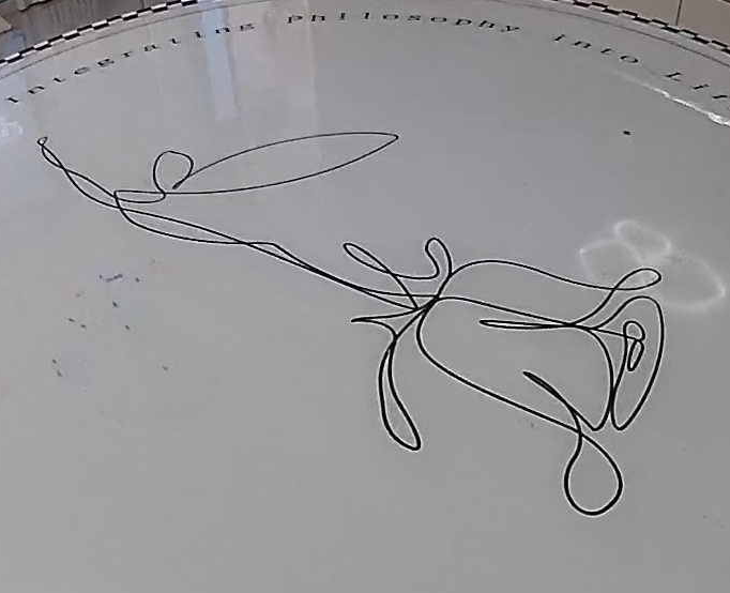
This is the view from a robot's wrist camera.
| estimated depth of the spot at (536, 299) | 17.7 cm |
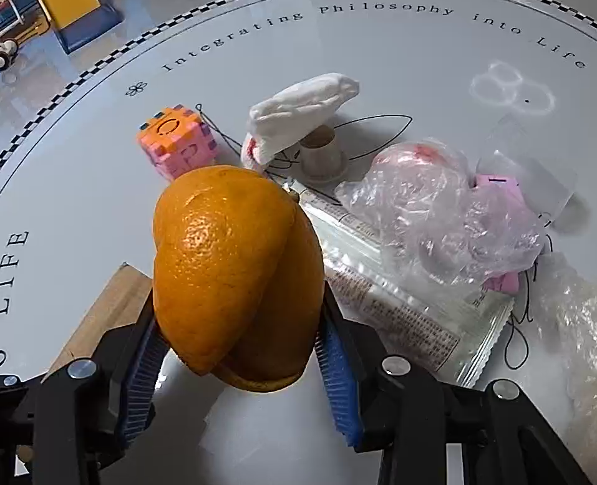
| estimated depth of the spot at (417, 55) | 29.1 cm |
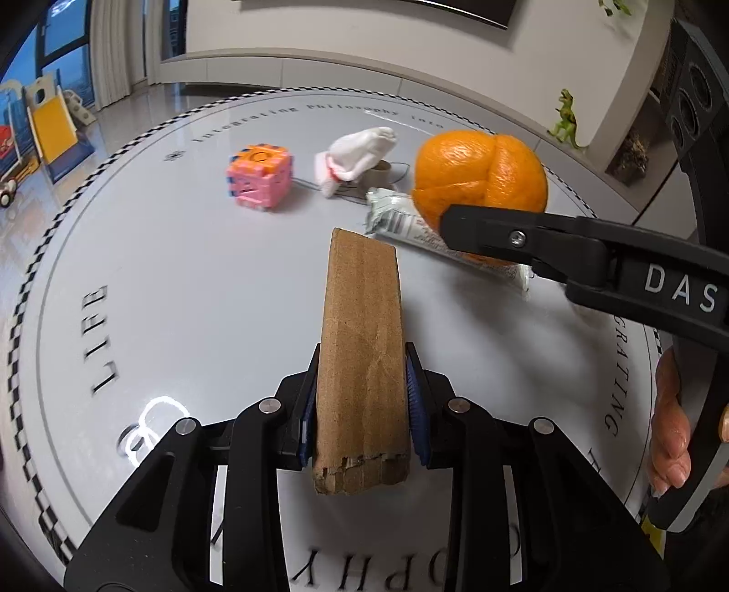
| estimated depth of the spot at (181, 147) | 24.2 cm |
